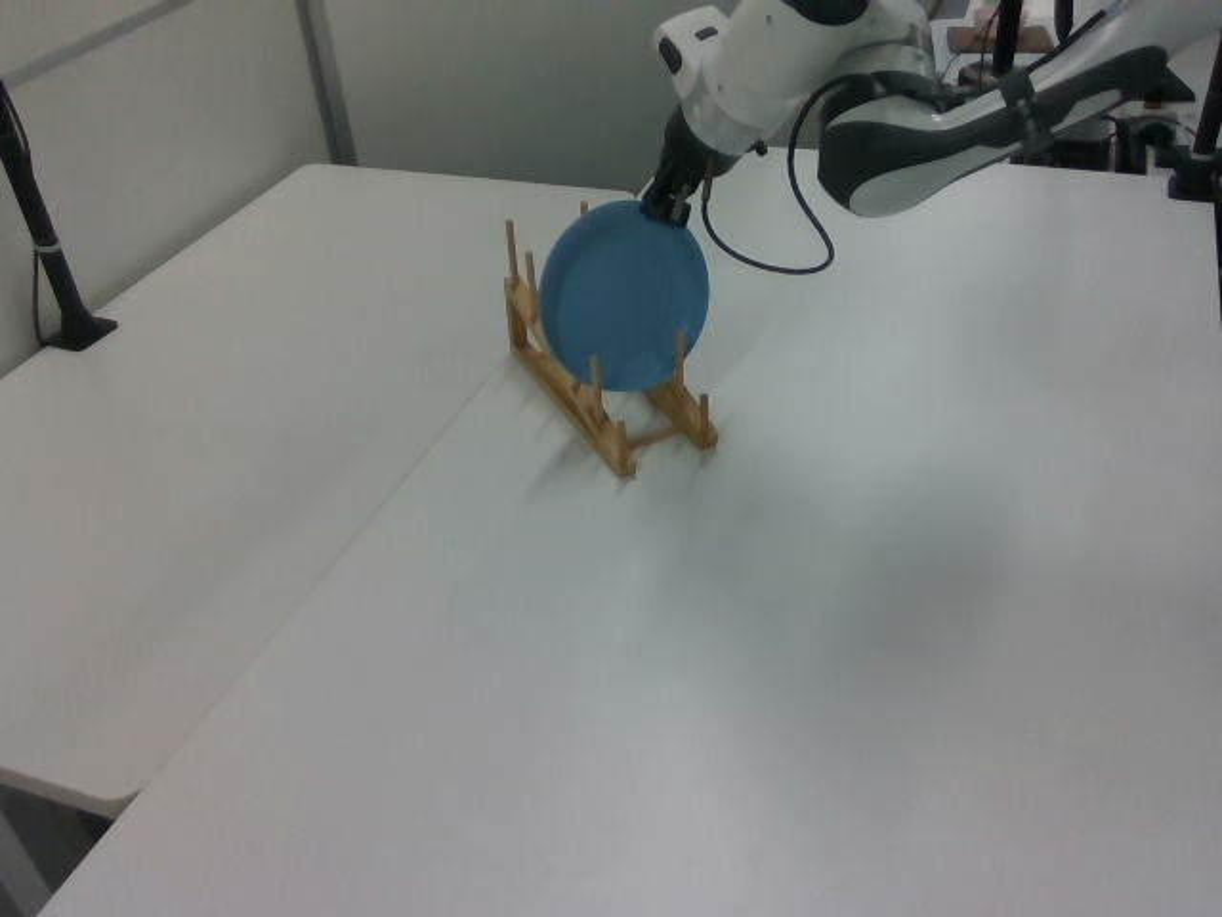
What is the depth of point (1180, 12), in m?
0.821
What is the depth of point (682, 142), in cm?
103.9
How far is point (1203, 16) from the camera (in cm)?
82.7
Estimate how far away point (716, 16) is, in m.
1.016
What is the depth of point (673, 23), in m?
1.002
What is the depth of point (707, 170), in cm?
105.7
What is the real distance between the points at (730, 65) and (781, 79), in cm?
4.8
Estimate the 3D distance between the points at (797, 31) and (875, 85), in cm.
8.4
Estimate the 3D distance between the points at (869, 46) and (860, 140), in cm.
8.0
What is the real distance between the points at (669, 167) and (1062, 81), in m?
0.367
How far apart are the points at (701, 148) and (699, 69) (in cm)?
7.1
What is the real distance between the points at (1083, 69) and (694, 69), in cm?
30.8
